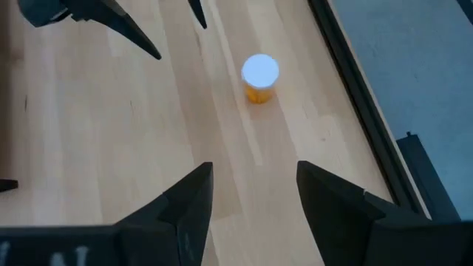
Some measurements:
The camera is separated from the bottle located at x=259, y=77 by 12 inches.
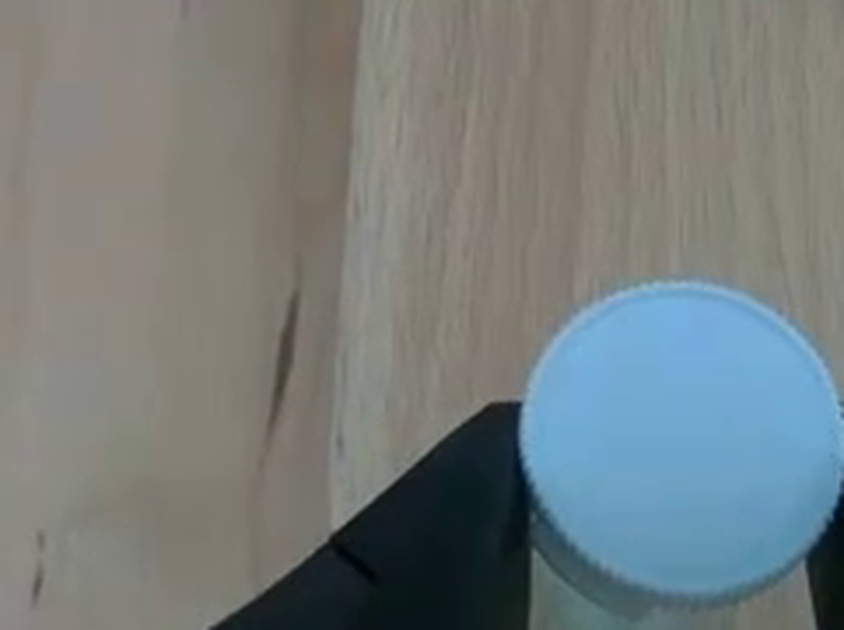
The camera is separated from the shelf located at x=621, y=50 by 7 inches.
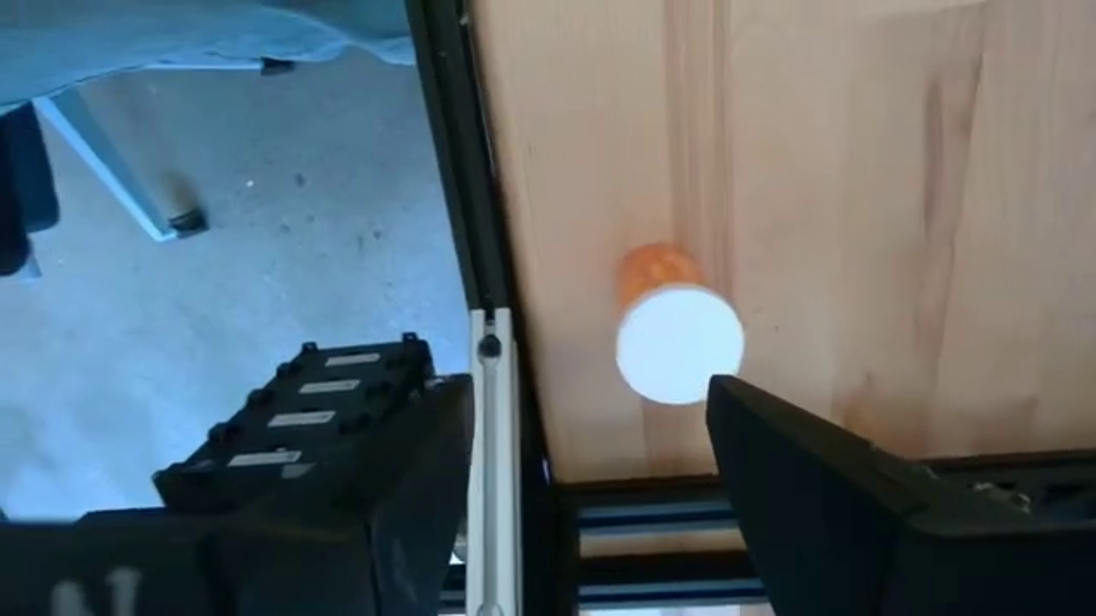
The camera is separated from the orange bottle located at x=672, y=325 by 8 inches.
